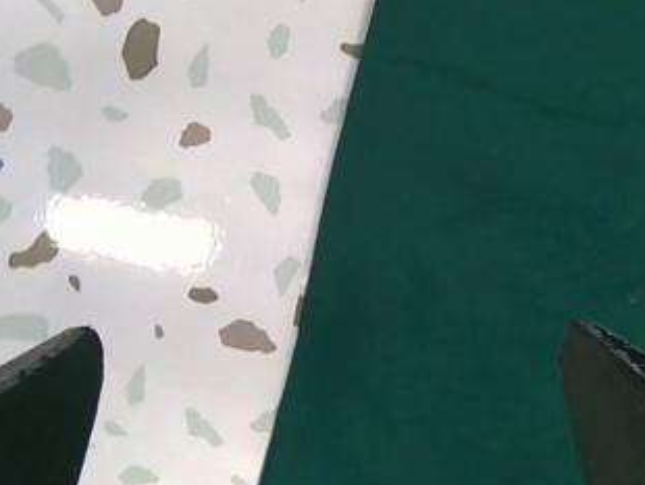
Estimate the camera's range to the point at 155,123. (in m)

0.284

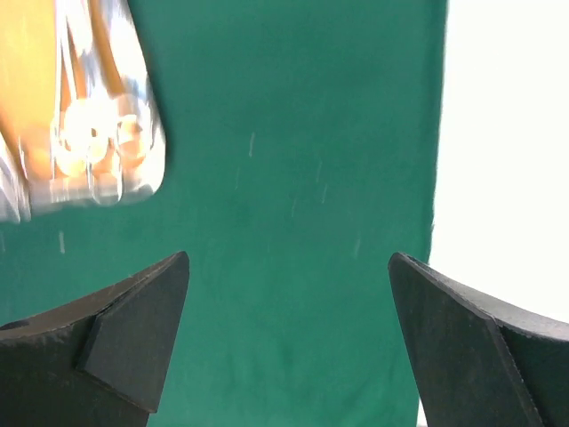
Estimate the camera's range to the point at 136,76. (in m)

0.224

